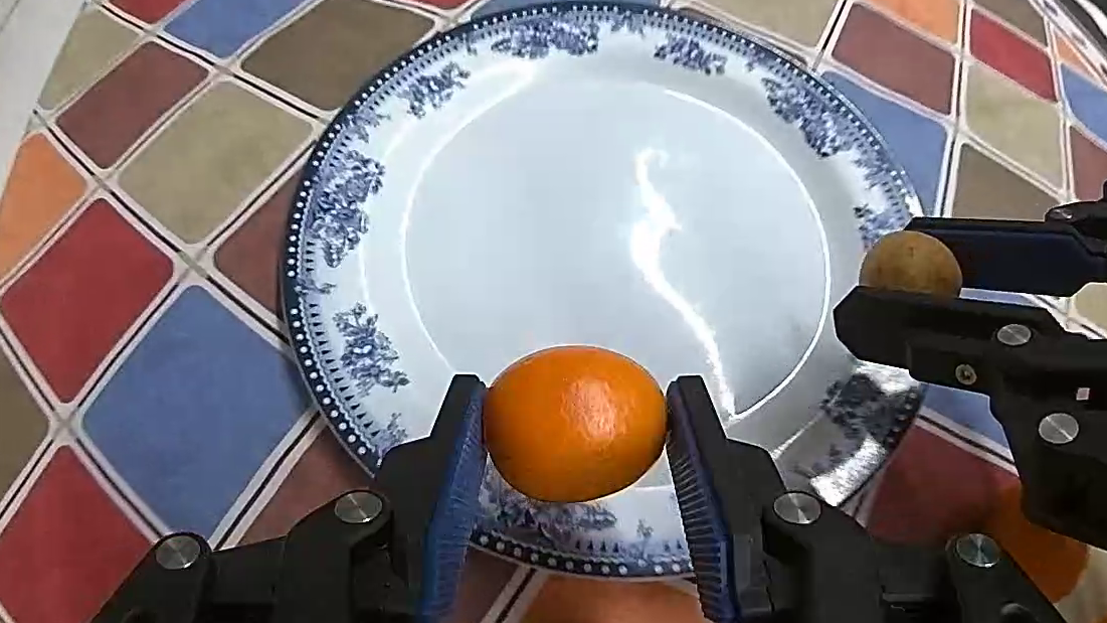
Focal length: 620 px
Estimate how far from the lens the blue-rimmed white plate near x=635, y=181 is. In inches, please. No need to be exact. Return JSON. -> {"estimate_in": 8}
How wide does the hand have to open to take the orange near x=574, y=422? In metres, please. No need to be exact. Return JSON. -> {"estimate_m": 0.03}
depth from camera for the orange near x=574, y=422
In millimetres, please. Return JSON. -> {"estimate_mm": 98}
